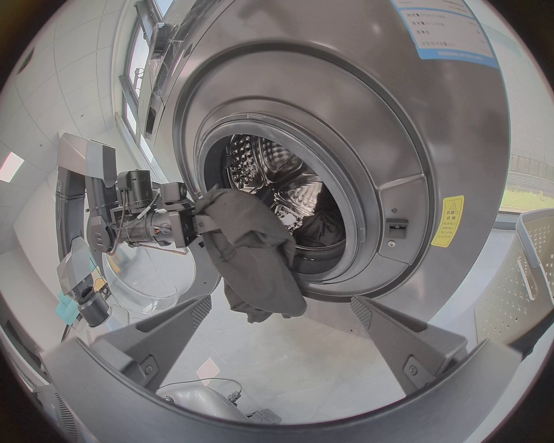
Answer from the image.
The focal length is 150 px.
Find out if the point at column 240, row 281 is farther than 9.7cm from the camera yes
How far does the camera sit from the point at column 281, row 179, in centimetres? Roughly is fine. 55cm
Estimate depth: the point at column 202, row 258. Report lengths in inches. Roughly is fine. 15in
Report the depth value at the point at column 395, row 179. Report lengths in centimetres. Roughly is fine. 10cm
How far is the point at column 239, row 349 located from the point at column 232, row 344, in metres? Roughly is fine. 0.05m
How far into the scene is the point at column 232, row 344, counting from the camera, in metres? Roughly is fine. 0.49m
